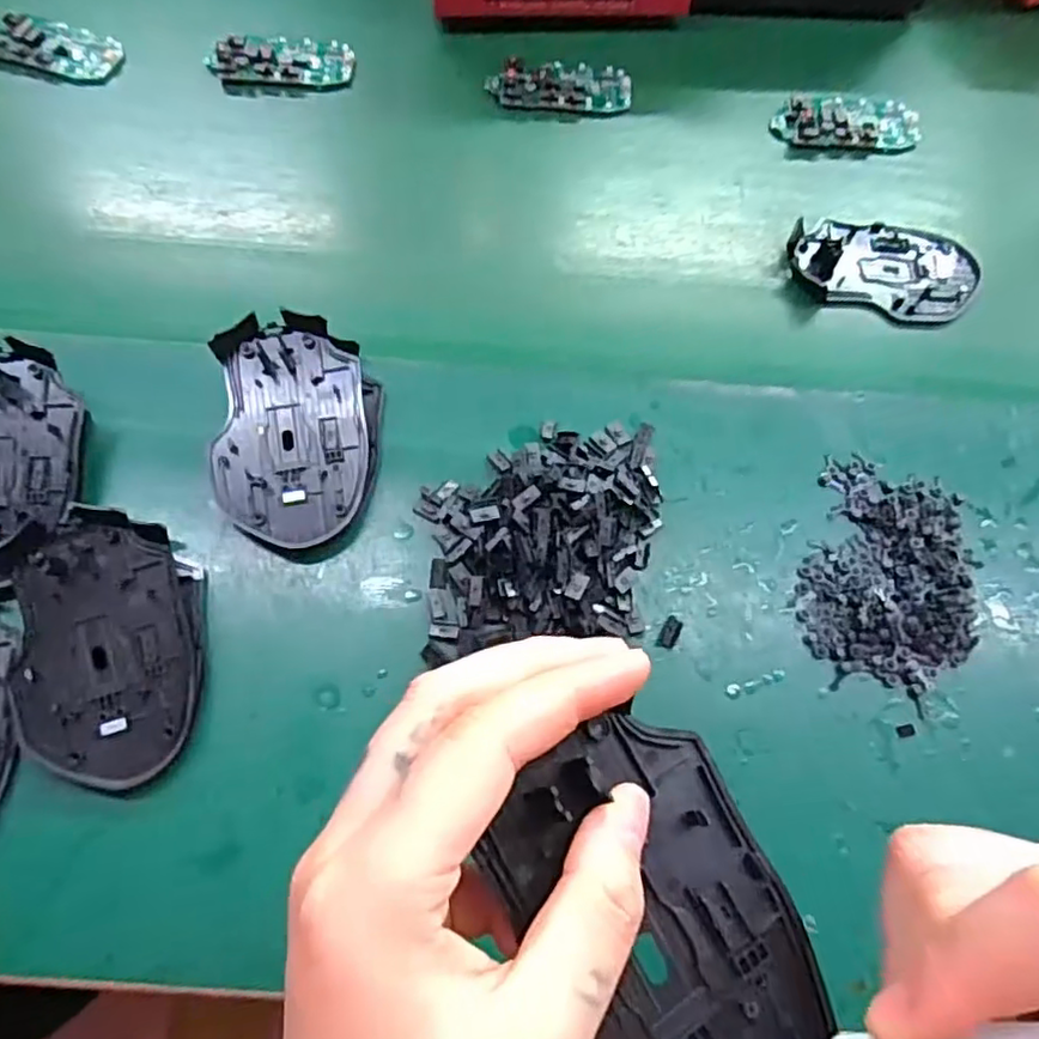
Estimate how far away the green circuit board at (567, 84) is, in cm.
50.5
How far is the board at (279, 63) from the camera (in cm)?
50.5
